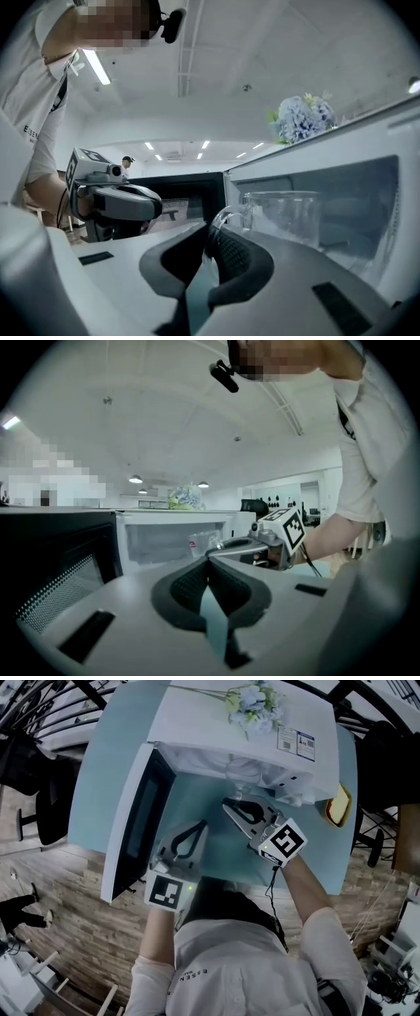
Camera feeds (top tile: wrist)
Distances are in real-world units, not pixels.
- The spot at pixel column 148, row 126 is how far from the spot at pixel column 261, row 106? A rough figure will do. Spell it out.
- Three hundred forty-five centimetres
- The spot at pixel column 220, row 133 and the spot at pixel column 199, row 82: distance? A rough figure will do. Spell it out.
- One hundred forty-five centimetres
- What's the additional depth of the spot at pixel column 261, row 106 compared with the spot at pixel column 133, row 108? A rough figure will do. Spell it out.
- Sixty-six centimetres
- How far from the spot at pixel column 133, row 108 is the spot at pixel column 209, row 91? A rough figure will do. Spell it out.
- Two hundred twelve centimetres
